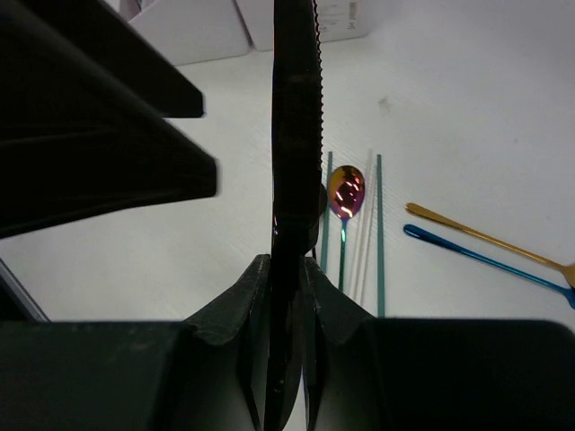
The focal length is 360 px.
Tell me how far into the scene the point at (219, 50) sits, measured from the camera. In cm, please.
43.8 centimeters, roughly.
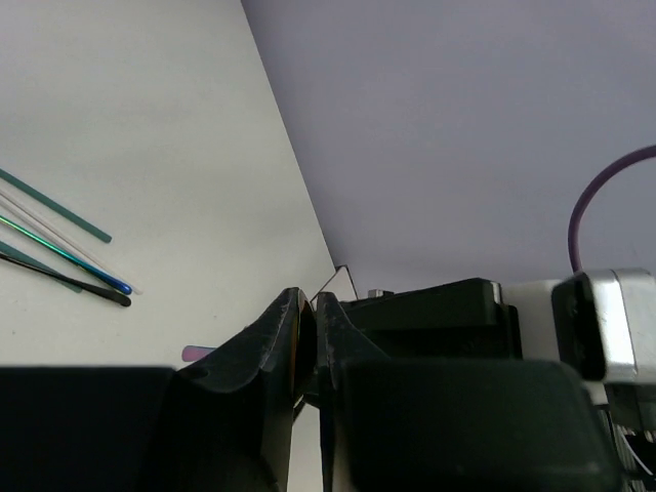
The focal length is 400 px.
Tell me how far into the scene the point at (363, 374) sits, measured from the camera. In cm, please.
3.7 centimeters, roughly.
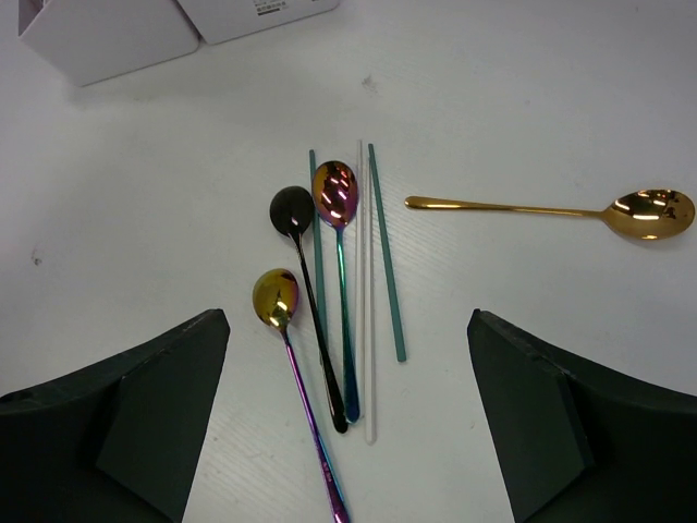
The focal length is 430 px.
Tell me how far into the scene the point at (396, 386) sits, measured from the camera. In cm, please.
32.5 centimeters, roughly.
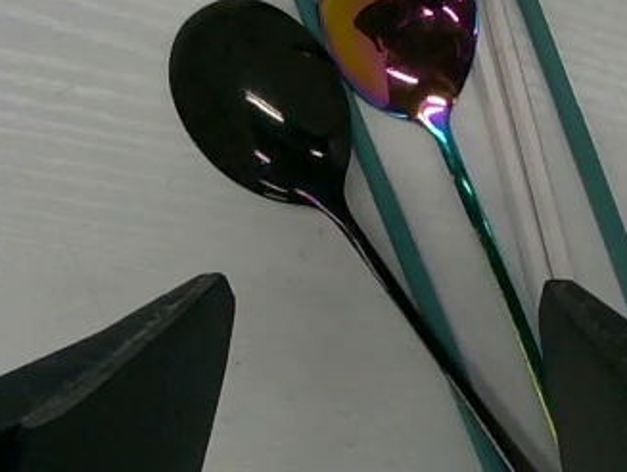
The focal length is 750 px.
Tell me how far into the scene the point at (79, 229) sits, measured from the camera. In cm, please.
20.0 centimeters, roughly.
